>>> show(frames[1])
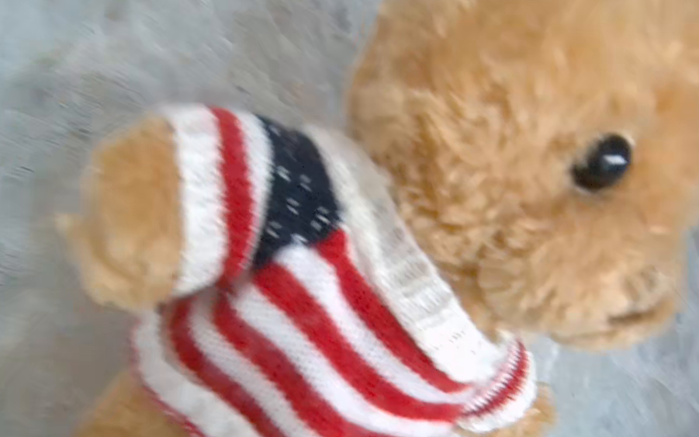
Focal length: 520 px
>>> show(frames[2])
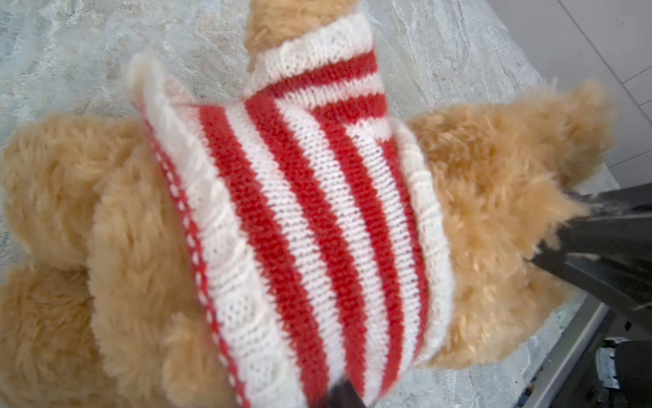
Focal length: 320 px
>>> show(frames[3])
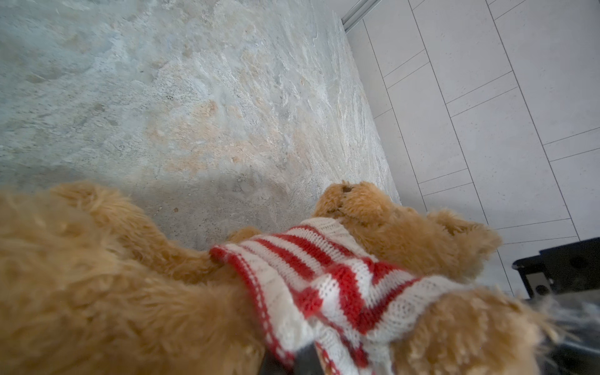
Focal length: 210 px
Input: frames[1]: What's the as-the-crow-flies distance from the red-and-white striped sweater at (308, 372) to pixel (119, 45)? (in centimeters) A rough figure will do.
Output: Approx. 19 cm
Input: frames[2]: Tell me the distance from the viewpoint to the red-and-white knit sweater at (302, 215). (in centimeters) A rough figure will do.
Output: Approx. 8 cm
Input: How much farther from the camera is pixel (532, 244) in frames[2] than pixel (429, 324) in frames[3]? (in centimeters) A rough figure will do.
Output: 4 cm
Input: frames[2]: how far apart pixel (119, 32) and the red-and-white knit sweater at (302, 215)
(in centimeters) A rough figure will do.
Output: Approx. 27 cm
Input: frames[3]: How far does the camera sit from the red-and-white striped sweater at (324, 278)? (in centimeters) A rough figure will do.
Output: Approx. 9 cm
